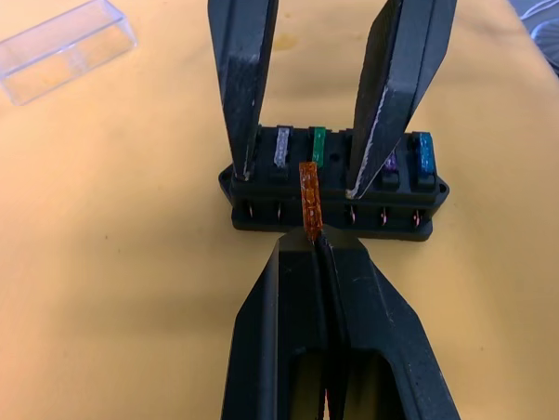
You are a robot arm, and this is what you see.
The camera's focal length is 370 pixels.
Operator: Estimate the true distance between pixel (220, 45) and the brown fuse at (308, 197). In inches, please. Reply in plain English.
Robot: The distance of pixel (220, 45) from the brown fuse at (308, 197) is about 1.7 inches.
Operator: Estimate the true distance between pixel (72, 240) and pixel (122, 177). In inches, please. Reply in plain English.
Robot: The distance of pixel (72, 240) from pixel (122, 177) is about 1.6 inches.
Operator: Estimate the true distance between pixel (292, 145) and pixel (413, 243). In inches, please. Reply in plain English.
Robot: The distance of pixel (292, 145) from pixel (413, 243) is about 2.8 inches.
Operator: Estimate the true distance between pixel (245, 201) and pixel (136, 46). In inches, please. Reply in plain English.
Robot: The distance of pixel (245, 201) from pixel (136, 46) is about 6.3 inches.
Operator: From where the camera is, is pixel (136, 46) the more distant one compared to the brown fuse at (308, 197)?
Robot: yep
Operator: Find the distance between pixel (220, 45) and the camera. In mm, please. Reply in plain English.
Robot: Pixel (220, 45) appears at a camera distance of 90 millimeters.
